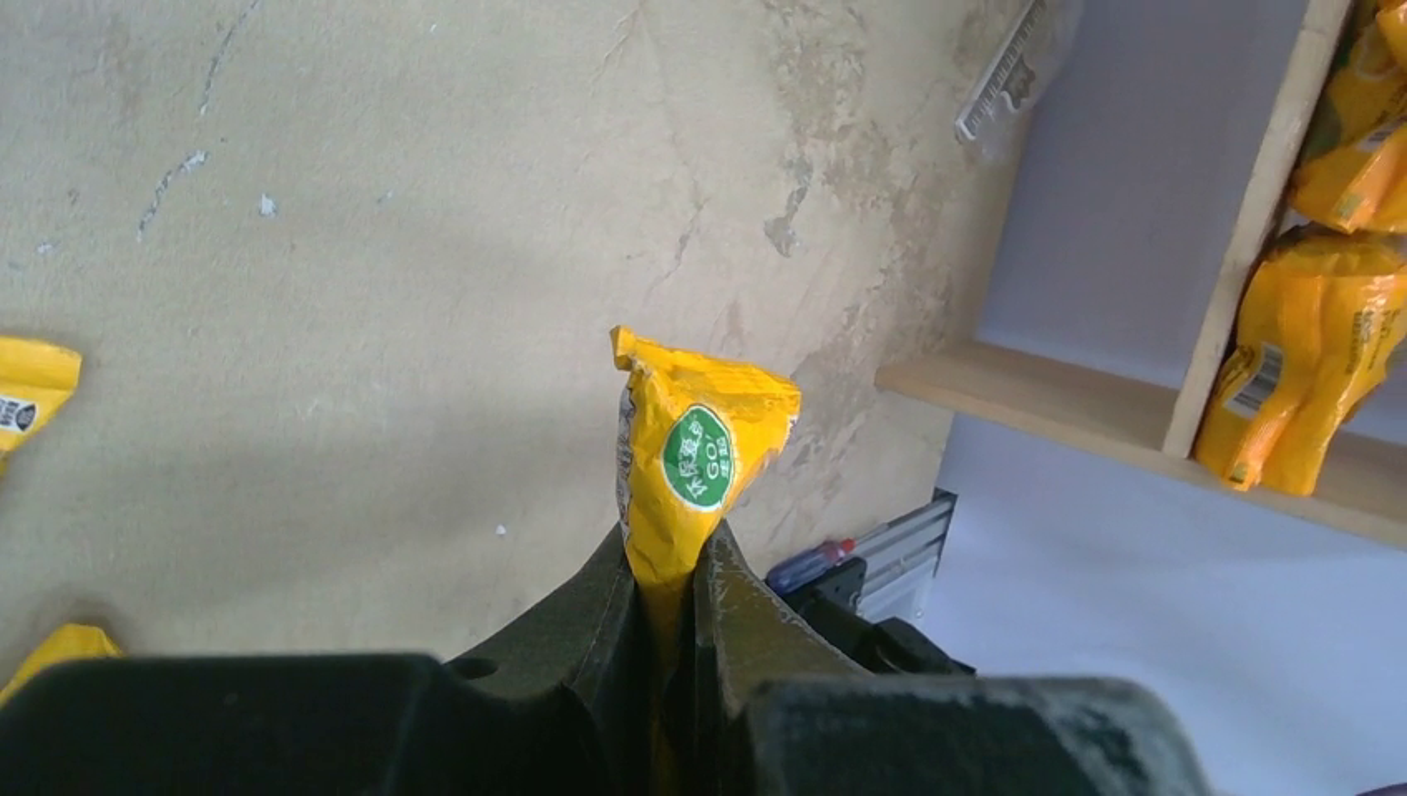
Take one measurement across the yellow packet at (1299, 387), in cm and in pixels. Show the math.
Real size ≈ 13.7 cm
Edge pixels: (1267, 485), (1348, 238)
Size in pixels = √((1348 - 1267)² + (485 - 238)²) = 260 px
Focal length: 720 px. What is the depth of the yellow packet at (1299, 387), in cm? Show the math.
Depth = focal length · real size / size in pixels = 720 · 13.7 / 260 = 37.9 cm
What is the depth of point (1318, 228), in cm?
39.4
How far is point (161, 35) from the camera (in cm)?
18.7
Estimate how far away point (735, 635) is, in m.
0.08
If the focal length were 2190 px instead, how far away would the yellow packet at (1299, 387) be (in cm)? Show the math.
Depth = focal length · real size / size in pixels = 2190 · 13.7 / 260 = 115.4 cm
